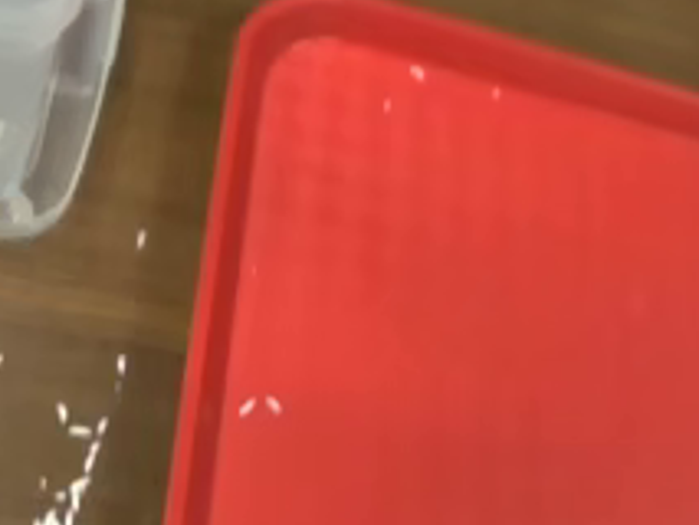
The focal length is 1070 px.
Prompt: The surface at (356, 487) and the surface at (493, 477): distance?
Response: about 51 mm

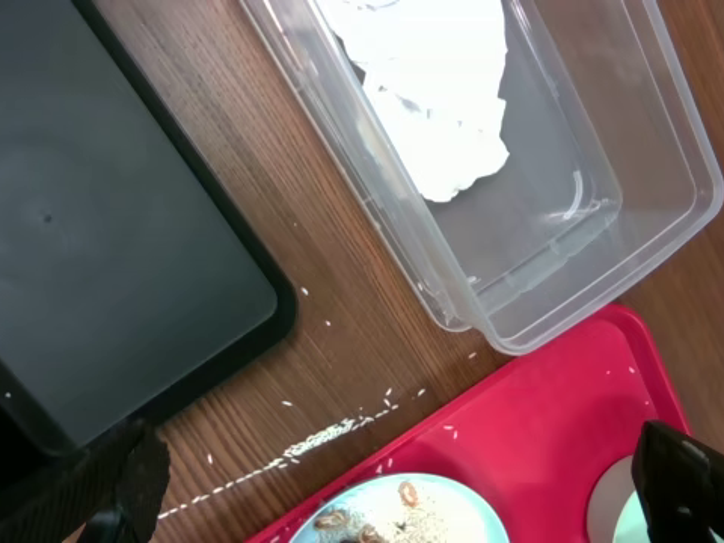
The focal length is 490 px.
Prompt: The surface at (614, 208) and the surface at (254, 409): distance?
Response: about 308 mm

